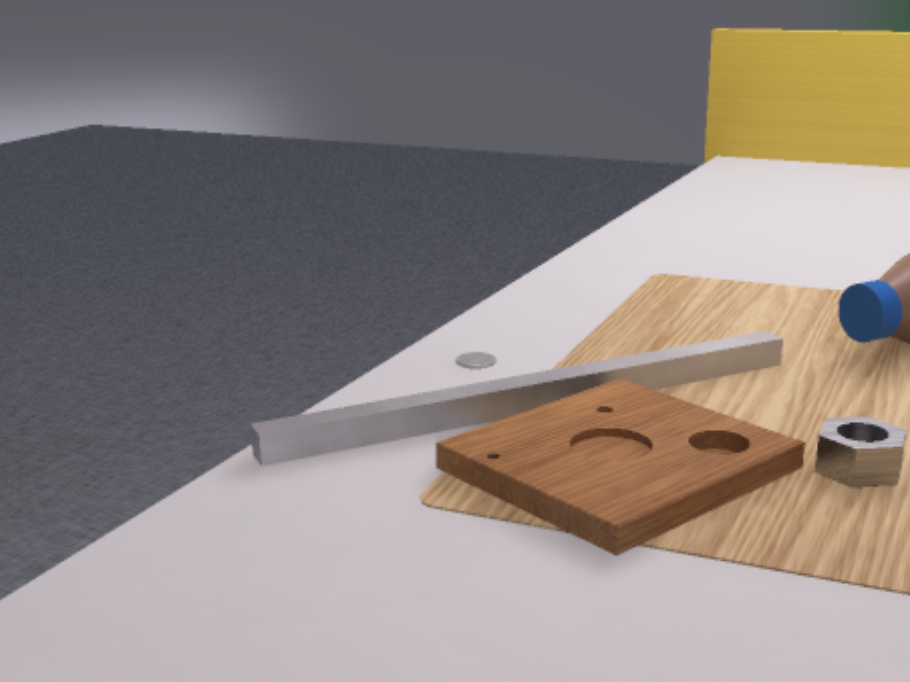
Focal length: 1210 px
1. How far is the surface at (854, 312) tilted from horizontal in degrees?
90°.
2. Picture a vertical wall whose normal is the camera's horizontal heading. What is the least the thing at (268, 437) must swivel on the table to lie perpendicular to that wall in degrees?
66°.
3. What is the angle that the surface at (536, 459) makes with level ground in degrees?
0°.
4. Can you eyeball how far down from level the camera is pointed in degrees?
19°.
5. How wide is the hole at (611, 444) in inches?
1.3 in.
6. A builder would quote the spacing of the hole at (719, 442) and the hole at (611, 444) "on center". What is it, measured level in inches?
1.7 in.
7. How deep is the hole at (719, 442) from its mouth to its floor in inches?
0.3 in.
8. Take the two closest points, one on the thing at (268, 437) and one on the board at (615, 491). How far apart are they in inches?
0.2 in.
